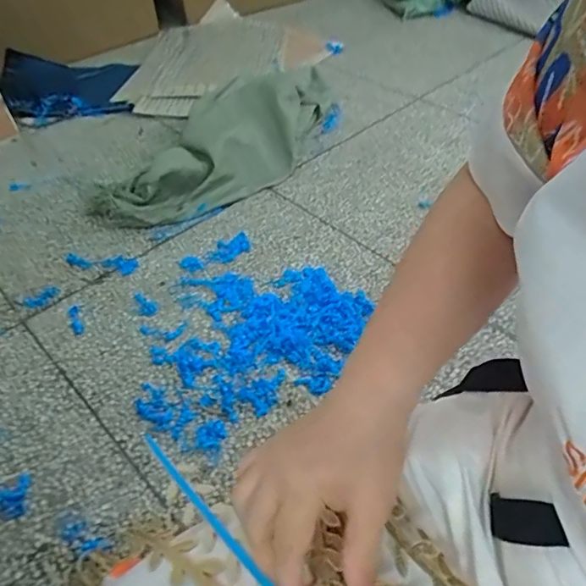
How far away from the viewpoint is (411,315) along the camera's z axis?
322 millimetres

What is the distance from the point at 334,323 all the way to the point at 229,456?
0.397m

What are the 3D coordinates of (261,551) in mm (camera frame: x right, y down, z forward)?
(-18, 148, 288)

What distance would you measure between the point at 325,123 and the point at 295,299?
0.837 metres

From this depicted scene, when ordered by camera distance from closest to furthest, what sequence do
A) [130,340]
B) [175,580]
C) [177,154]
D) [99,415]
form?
[175,580] → [99,415] → [130,340] → [177,154]

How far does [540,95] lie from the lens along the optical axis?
0.895 feet

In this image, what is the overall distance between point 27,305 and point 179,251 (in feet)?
1.368

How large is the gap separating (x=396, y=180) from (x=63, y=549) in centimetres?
131.0

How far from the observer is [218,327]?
123.0cm

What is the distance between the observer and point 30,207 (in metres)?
1.621

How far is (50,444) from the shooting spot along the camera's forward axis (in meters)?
1.048

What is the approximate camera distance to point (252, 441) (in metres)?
1.027

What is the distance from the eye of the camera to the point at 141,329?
4.064ft

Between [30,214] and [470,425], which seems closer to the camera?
[470,425]

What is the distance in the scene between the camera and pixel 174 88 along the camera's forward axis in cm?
203.9

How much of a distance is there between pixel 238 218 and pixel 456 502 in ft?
4.134

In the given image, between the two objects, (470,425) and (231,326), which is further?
(231,326)

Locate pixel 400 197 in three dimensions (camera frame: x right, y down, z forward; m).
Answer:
(0.330, -0.291, 1.540)

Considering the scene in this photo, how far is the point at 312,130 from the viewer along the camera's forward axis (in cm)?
177.0

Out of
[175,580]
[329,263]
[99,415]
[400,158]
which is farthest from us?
[400,158]

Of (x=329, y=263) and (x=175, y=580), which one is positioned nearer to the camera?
(x=175, y=580)

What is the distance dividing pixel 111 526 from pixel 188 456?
18.2 centimetres

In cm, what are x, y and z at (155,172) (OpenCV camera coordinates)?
(-41.4, -36.3, 151.8)
